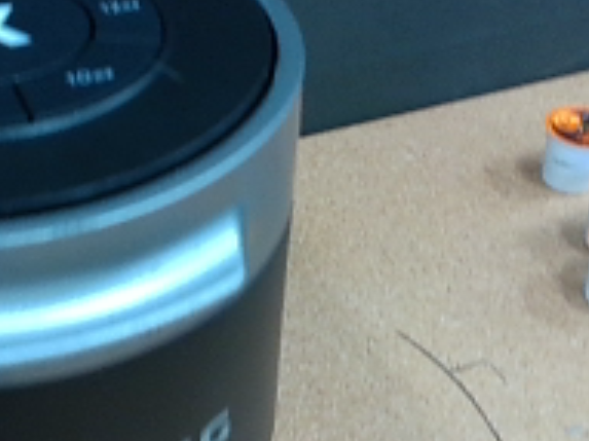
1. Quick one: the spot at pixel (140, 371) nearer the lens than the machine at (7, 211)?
No.
